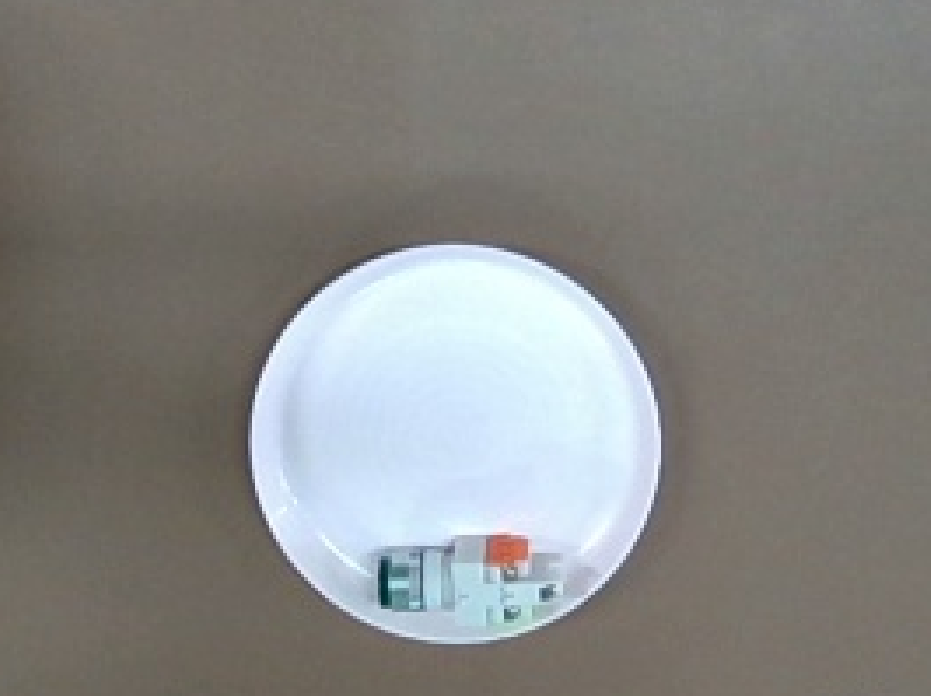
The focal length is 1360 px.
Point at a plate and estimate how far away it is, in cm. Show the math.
Pixel: (449, 396)
Endpoints: (253, 444), (659, 444)
Span in pixels = 659 − 253 = 406 px
True span ≈ 18.3 cm
Distance = focal length × true span / span in pixels = 1360 × 18.3 / 406 = 61.3 cm
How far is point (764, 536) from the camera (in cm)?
62.6
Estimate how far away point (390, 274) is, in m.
0.605
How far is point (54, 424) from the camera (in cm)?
63.2
